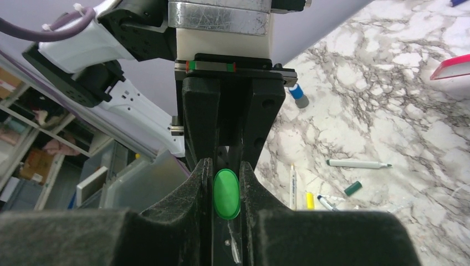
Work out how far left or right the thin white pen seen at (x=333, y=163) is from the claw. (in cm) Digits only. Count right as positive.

+19.7

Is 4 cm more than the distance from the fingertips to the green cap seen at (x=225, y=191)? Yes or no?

Yes

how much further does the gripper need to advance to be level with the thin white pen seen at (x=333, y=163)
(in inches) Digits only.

7.0

